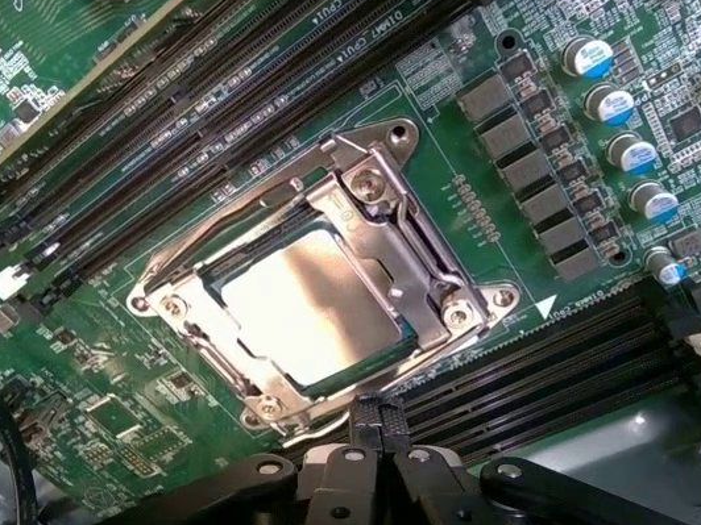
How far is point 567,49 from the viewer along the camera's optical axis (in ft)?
0.382

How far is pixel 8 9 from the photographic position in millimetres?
120

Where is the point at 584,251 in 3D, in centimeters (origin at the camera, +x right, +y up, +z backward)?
(6.0, 0.3, -13.5)

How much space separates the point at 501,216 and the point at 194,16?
9.0 cm

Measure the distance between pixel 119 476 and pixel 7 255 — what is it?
100 millimetres

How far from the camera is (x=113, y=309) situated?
0.526 feet

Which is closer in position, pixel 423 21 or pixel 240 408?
pixel 423 21

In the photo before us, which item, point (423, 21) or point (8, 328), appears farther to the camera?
point (8, 328)

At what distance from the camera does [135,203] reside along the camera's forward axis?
0.462 ft

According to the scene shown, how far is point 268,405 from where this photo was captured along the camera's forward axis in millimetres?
167

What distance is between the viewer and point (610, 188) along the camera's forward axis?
0.133 meters

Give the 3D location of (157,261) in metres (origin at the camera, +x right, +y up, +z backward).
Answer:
(-0.056, 0.000, -0.150)

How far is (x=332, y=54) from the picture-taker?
0.395 feet

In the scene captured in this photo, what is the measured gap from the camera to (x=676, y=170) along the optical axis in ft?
0.424

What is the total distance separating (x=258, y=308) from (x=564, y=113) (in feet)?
0.308

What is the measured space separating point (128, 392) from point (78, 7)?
0.121 m

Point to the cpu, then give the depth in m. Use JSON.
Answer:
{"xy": [307, 305], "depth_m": 0.145}

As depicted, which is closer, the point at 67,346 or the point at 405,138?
the point at 405,138
